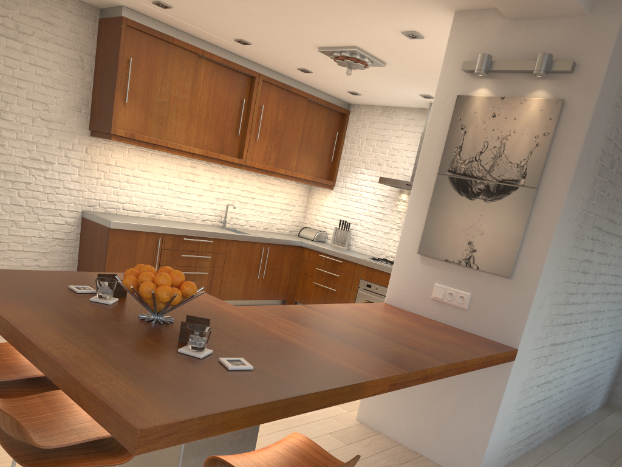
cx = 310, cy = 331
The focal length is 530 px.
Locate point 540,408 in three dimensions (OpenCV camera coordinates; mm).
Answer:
(1713, 570, 3946)

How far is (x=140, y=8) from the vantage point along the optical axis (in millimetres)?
4721

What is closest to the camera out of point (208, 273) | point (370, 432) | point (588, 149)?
point (588, 149)

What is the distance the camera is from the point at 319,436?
3609 mm

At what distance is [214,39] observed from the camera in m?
5.29

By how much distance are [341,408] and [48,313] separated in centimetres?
254

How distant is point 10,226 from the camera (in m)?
5.05

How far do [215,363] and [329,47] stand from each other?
3.89 metres

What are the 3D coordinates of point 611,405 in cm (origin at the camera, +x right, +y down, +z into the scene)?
(330, 80, 582)

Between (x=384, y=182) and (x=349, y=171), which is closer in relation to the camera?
(x=384, y=182)

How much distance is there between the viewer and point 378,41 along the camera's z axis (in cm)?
424

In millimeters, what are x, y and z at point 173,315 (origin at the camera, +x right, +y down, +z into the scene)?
(-611, -73, 2353)

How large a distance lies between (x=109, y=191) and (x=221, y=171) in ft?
4.89

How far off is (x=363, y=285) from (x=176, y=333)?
459 cm

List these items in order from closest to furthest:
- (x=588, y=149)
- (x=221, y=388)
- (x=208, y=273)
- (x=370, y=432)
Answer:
1. (x=221, y=388)
2. (x=588, y=149)
3. (x=370, y=432)
4. (x=208, y=273)

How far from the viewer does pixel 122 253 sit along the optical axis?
17.5 ft

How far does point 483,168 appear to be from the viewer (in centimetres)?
321

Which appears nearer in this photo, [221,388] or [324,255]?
[221,388]

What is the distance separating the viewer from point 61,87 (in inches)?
197

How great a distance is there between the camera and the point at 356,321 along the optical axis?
300 cm

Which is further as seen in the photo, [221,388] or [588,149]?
[588,149]

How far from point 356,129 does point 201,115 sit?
236 centimetres

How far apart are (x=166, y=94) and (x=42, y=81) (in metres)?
1.11
